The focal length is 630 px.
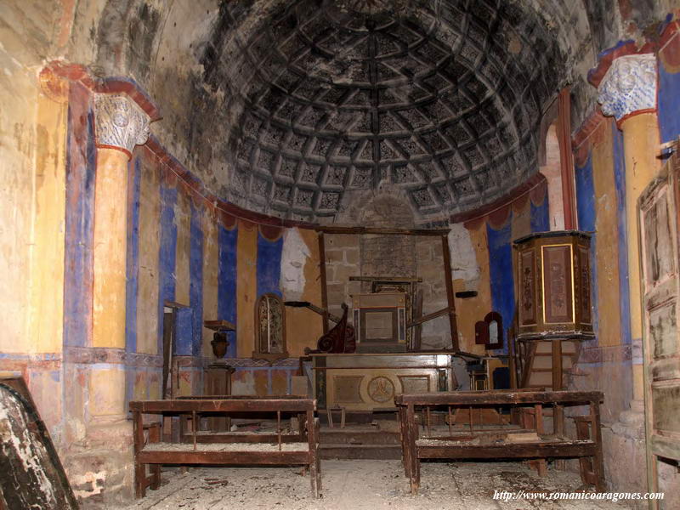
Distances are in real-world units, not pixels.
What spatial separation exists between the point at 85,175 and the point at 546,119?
7071 mm

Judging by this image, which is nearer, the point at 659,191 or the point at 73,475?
the point at 659,191

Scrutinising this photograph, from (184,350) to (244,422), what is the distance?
1.88 m

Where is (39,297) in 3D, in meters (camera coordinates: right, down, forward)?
(-3.06, 0.44, 6.37)

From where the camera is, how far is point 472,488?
696 cm

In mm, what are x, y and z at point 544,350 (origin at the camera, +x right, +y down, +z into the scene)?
(3035, 1420, 9297)

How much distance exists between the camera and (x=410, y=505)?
6.20 metres

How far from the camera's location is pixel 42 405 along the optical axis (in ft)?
20.3

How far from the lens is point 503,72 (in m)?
11.1

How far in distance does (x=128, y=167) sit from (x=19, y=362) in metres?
3.15

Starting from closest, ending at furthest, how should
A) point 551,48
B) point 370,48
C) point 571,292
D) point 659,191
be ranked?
point 659,191 < point 571,292 < point 551,48 < point 370,48

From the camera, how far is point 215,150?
11.6 meters

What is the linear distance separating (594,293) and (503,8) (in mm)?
4855

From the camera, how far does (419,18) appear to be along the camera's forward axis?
11.4 meters

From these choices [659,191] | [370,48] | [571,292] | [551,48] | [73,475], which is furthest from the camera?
[370,48]

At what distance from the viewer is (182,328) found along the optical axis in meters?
10.5

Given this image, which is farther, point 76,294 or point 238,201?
point 238,201

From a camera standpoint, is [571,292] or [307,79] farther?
[307,79]

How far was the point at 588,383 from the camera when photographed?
817 cm

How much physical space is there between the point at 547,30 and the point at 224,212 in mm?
6647

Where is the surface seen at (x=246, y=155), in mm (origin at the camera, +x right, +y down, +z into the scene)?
(-1916, -2037, 12773)

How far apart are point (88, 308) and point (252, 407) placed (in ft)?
7.27

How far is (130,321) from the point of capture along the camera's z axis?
327 inches
